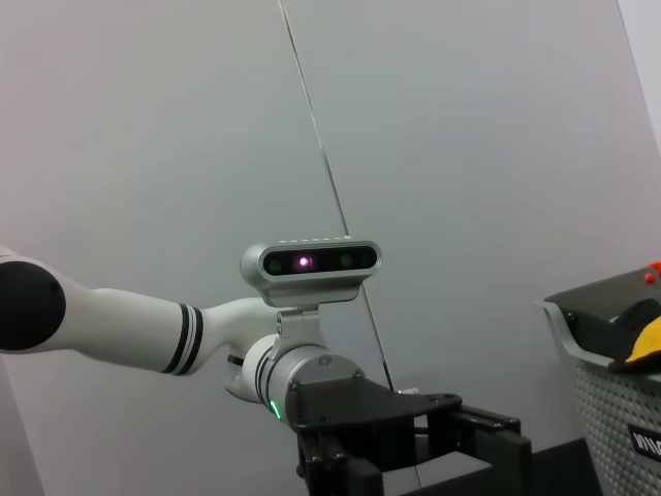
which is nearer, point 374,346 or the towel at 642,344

the towel at 642,344

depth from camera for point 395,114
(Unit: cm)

approx. 72.5 cm

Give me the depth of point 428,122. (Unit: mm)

approx. 730 mm

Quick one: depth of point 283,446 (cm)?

approx. 70.8 cm

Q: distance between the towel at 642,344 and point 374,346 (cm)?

approx. 36.2 cm

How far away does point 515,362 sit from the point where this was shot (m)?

approx. 0.740 m

